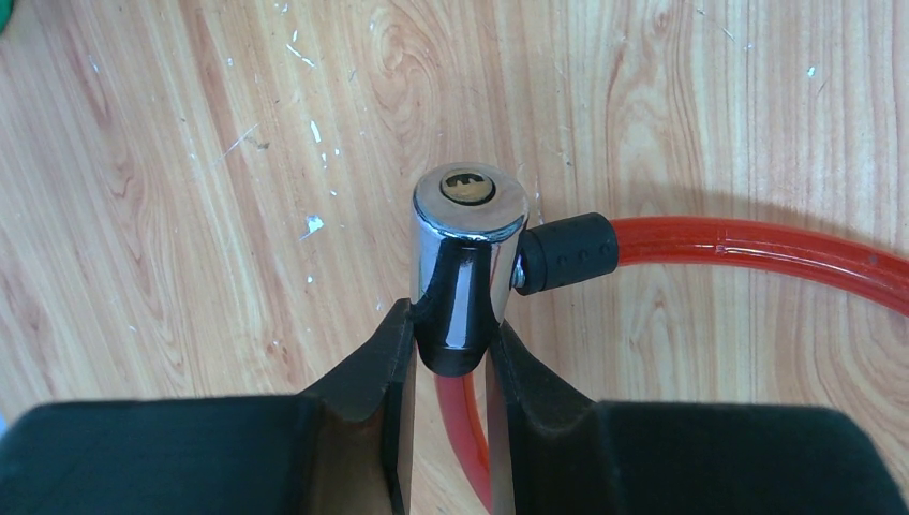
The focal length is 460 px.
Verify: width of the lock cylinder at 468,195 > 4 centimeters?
No
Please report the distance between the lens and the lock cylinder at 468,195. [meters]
Around 0.103 meters
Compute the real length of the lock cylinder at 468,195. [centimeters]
Around 5.6 centimeters
